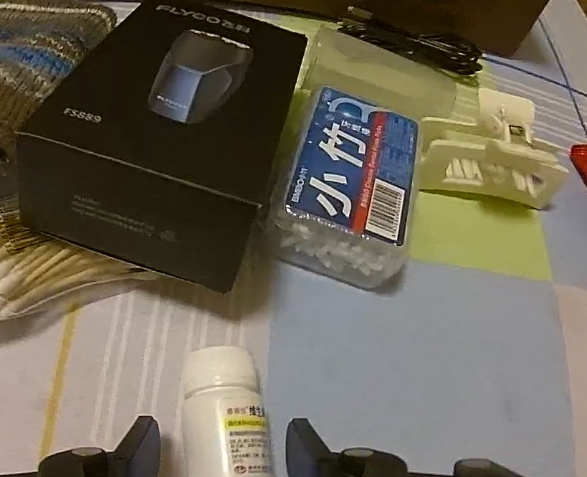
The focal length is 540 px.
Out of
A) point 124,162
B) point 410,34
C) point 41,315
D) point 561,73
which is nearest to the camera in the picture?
point 124,162

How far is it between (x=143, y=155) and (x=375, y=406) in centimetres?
12.2

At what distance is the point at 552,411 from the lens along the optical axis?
0.21 m

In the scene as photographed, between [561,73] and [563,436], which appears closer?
[563,436]

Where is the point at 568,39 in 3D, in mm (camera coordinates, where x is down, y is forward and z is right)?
(-166, 376, 225)

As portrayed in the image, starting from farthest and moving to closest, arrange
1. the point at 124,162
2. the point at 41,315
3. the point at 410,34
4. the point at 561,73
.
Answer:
the point at 561,73 → the point at 410,34 → the point at 41,315 → the point at 124,162

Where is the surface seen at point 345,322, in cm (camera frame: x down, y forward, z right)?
(3.2, 20.8, 2.0)

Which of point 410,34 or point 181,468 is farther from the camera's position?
point 410,34

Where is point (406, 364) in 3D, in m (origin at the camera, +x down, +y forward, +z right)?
(0.048, 0.205, 0.045)

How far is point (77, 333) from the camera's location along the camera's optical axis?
0.590 ft

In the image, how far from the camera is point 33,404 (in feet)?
0.53

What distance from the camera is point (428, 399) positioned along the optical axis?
20.0 centimetres

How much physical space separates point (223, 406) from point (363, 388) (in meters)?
0.06

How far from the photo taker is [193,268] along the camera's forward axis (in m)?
0.17

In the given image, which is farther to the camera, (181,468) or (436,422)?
(436,422)

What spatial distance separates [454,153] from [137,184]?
151mm

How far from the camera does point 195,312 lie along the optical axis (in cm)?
19.5

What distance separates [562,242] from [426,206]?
0.278 feet

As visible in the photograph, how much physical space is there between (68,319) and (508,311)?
0.613 feet

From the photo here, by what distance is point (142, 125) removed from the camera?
15.8 centimetres

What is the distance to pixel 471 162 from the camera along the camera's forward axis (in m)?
0.25

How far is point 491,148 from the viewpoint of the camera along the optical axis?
0.790 ft

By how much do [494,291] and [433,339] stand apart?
0.04 meters
